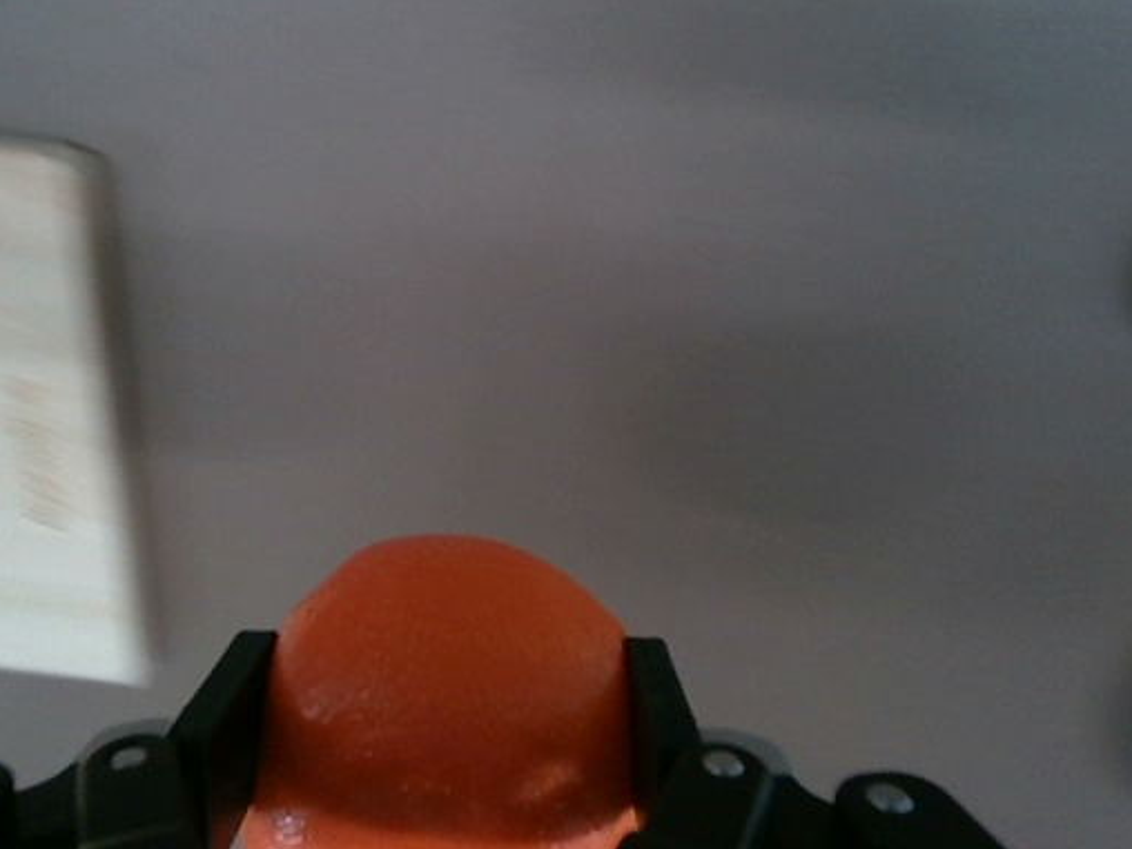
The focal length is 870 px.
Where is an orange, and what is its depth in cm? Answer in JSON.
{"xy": [444, 763], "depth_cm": 12.1}
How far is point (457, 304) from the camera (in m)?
0.30
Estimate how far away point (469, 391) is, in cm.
32.0
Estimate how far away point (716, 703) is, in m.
0.40
